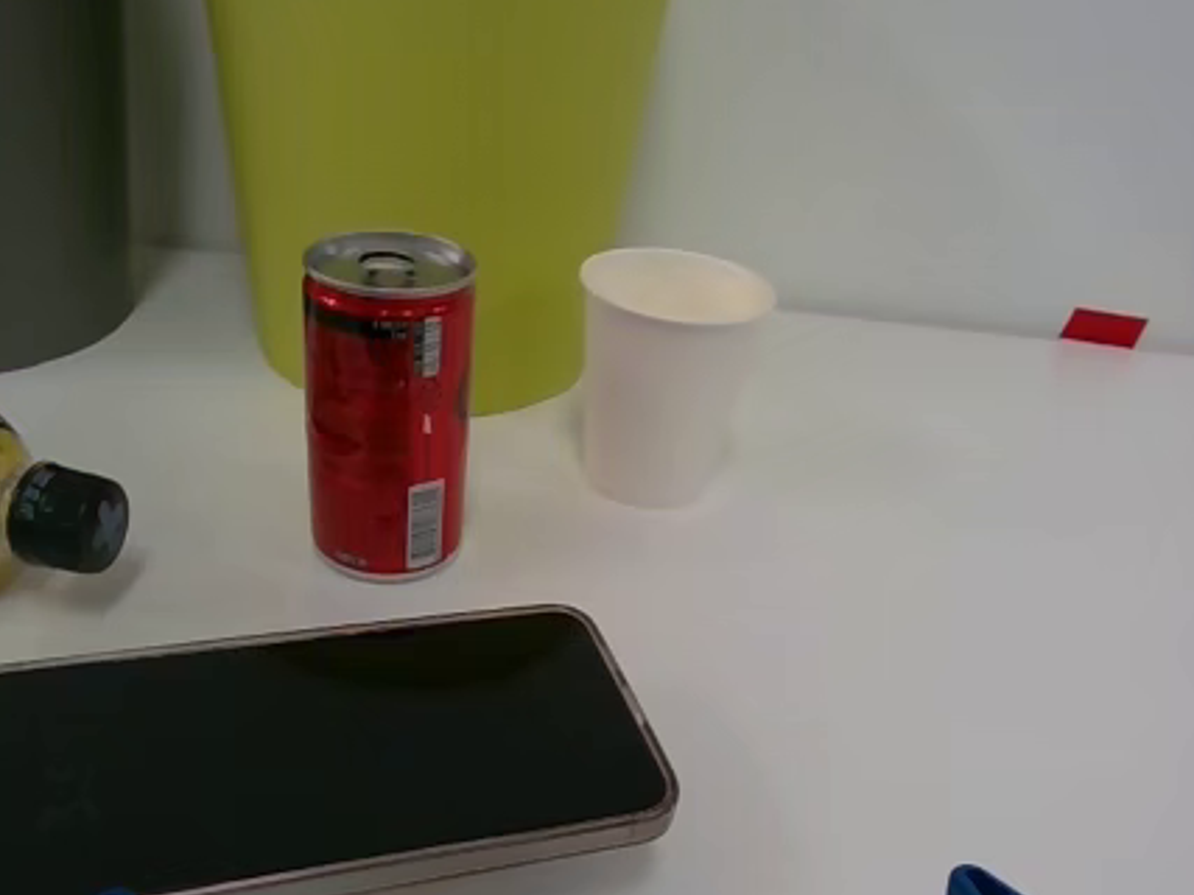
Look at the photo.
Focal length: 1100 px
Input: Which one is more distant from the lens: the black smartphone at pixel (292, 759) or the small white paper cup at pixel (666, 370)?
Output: The small white paper cup, it's more distant.
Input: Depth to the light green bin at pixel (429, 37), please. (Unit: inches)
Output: It's about 15 in away.
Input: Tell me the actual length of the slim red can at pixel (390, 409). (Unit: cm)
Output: It measures roughly 11 cm.
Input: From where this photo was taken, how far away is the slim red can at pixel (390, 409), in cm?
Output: Approximately 33 cm.
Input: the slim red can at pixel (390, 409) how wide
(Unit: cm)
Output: 5 cm or so.
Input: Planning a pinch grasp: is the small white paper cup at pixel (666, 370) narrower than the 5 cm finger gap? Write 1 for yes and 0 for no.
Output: 0
